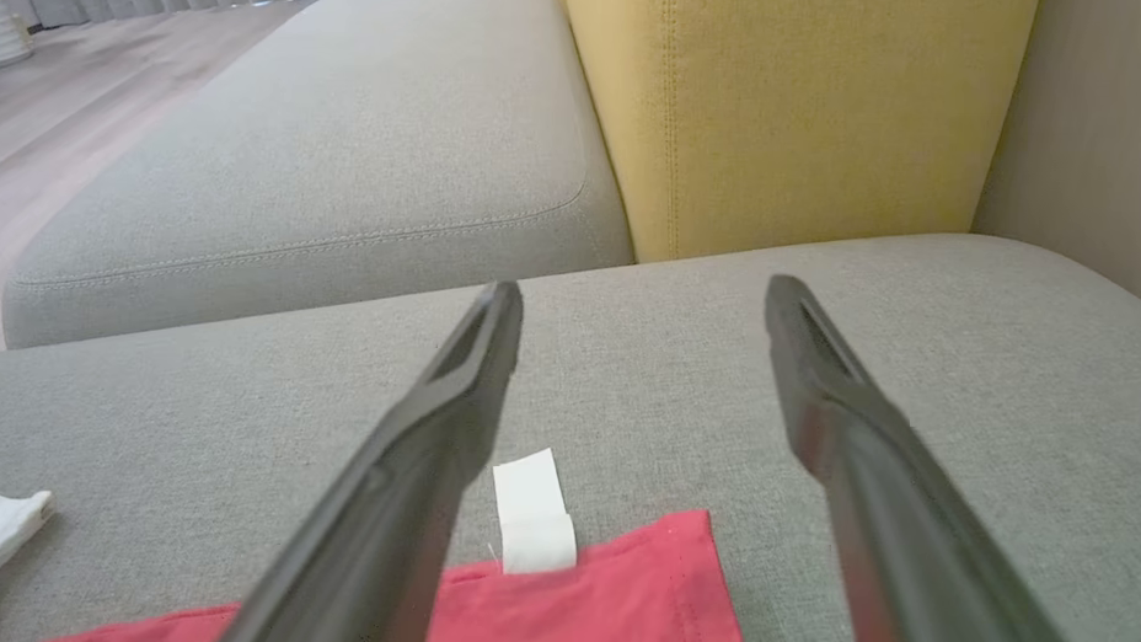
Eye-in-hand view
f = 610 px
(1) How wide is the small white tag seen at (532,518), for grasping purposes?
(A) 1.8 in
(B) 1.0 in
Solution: (B) 1.0 in
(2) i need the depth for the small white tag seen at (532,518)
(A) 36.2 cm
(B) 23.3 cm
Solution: (B) 23.3 cm
